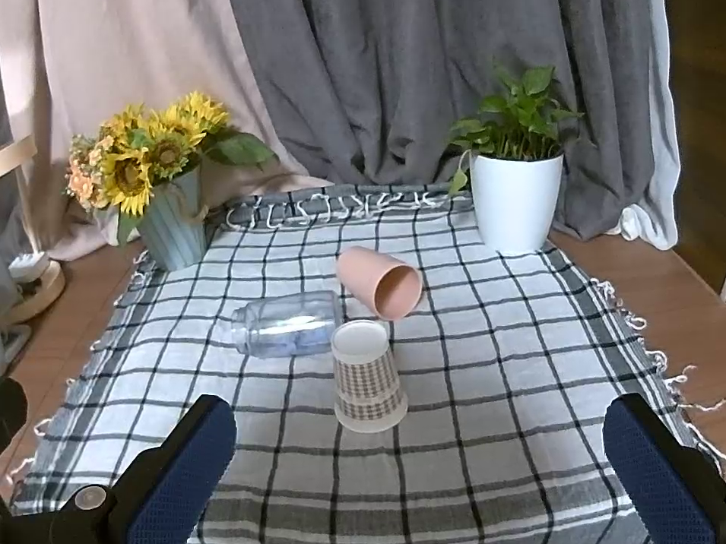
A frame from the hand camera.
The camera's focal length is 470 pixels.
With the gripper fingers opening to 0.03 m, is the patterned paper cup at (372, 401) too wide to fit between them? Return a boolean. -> true
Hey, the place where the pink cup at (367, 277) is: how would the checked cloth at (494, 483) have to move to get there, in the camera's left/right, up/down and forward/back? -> left by 0.126 m / up by 0.173 m / forward by 0.187 m
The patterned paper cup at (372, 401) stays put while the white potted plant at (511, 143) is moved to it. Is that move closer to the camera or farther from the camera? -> closer
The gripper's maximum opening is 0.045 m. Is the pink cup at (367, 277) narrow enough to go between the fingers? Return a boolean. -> false
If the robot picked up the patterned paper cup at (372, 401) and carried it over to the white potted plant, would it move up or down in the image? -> up
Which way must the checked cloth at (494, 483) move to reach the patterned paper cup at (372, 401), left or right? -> left
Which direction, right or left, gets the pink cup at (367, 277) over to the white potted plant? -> right
